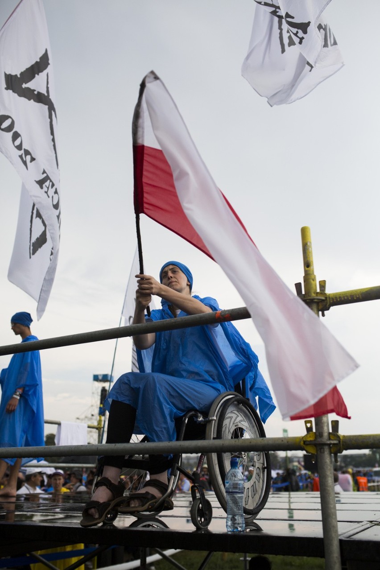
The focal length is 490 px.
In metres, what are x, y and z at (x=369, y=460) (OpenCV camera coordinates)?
(27.25, 26.71, 74.75)

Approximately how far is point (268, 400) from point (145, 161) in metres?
1.62

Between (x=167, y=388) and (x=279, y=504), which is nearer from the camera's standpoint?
(x=167, y=388)

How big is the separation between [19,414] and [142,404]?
2752 mm

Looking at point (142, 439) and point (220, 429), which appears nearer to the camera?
point (220, 429)

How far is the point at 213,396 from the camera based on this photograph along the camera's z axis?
2.50 metres

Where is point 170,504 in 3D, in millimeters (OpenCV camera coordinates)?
(-92, 1016, 2271)

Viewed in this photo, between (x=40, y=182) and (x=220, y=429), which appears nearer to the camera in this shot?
(x=220, y=429)

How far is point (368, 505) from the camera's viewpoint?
3602 mm

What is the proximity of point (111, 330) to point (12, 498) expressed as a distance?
3.56 meters

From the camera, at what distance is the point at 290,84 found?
441 centimetres

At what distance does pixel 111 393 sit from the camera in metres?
2.39

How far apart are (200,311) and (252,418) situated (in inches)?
27.1

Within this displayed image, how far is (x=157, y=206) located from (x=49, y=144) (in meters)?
1.40

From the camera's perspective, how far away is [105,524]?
2.18 m

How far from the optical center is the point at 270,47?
4.53 m

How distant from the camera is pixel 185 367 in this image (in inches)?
105

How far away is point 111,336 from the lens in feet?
6.82

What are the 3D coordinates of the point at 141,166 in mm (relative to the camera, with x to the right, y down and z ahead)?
(-223, -549, 2268)

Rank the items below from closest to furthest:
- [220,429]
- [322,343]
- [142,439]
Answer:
1. [322,343]
2. [220,429]
3. [142,439]

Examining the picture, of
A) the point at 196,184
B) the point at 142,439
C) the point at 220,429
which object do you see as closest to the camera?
the point at 196,184

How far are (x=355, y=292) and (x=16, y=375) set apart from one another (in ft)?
12.6

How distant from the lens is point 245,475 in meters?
2.51
